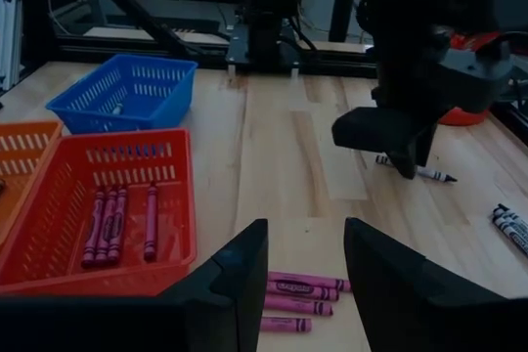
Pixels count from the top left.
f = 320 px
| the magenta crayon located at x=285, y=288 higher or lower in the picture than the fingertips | lower |
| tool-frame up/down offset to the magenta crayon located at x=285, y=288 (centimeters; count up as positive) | -11 |
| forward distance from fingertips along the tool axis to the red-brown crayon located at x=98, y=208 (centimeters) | 16 |
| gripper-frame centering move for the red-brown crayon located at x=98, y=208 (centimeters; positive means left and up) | [17, -7] |
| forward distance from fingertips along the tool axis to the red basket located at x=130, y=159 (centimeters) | 19 |
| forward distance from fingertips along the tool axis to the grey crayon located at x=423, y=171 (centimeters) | 25 |
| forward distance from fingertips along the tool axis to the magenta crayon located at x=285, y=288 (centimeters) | 10 |
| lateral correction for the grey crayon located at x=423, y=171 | right |
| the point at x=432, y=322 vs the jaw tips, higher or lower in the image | lower |
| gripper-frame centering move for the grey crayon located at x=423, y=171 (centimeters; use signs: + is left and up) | [-16, -7] |
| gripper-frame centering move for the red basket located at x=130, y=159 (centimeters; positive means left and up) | [15, -3] |
